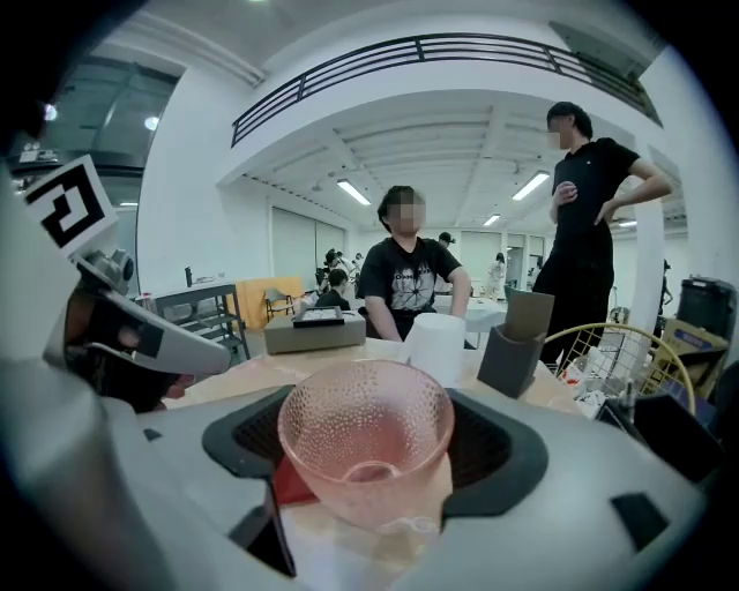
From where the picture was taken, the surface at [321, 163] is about 2.24 meters away.
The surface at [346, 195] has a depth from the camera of 3.51 meters.
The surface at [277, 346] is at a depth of 0.36 meters.
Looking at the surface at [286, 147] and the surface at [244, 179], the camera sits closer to the surface at [286, 147].
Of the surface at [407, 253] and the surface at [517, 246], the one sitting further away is the surface at [517, 246].
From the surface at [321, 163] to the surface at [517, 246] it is 5.58 meters.
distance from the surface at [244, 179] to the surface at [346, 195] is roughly 2.08 meters
